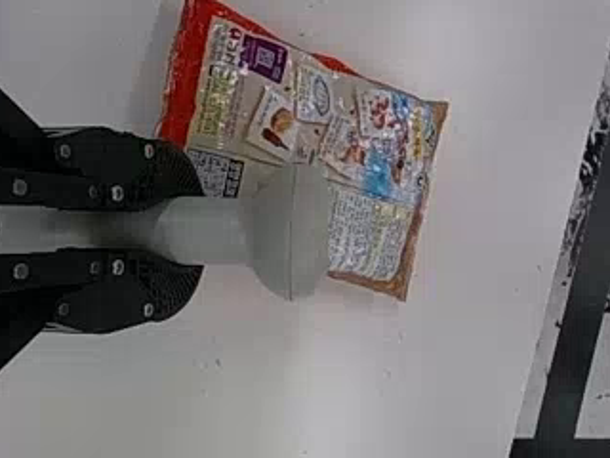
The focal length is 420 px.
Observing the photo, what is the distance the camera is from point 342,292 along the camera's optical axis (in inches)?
13.78

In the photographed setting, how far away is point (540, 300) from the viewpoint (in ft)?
1.554

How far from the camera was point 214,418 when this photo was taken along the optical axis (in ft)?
1.019

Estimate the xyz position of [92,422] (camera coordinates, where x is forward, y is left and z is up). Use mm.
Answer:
(275, 137, -126)

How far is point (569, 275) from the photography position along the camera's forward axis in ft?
5.767

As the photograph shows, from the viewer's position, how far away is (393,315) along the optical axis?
377 mm

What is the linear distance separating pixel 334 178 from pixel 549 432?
2097 mm

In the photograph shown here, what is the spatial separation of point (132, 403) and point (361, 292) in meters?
0.191

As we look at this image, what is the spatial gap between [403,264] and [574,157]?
31.1 centimetres

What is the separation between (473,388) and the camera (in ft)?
1.422

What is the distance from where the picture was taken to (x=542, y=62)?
440 mm

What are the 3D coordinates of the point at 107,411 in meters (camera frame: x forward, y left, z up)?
(0.278, 0.129, -0.120)

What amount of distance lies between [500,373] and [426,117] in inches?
12.06

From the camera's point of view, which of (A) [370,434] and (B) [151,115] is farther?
(A) [370,434]

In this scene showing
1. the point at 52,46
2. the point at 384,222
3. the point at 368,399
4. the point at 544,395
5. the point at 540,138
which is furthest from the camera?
the point at 544,395

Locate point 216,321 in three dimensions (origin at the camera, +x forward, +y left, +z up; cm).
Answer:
(30.5, 6.4, -6.7)

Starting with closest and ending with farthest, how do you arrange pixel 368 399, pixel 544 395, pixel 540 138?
pixel 368 399
pixel 540 138
pixel 544 395

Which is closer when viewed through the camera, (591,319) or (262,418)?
(262,418)

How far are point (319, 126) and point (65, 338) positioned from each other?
0.210 m

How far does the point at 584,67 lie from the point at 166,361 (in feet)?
1.801

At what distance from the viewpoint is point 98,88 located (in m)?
0.254

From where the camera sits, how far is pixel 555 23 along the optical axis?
0.445m

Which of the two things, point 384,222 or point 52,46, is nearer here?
point 52,46
